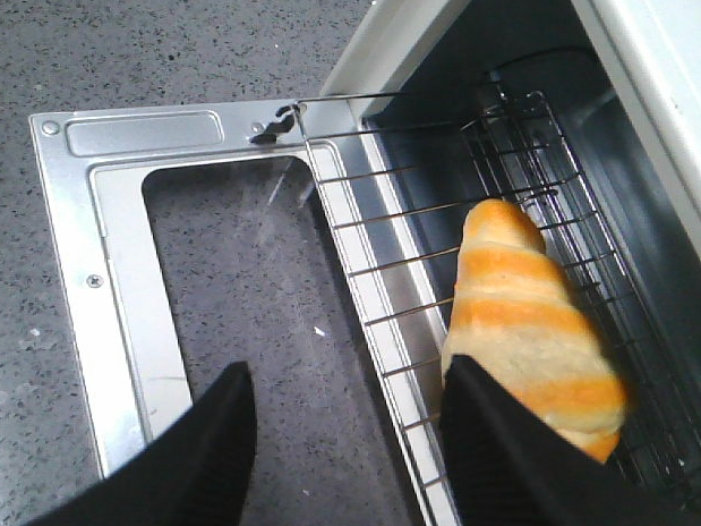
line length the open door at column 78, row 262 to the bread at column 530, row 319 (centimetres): 19.1
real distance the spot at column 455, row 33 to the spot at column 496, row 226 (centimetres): 9.8
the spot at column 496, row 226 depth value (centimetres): 25.1
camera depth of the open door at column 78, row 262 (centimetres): 24.0
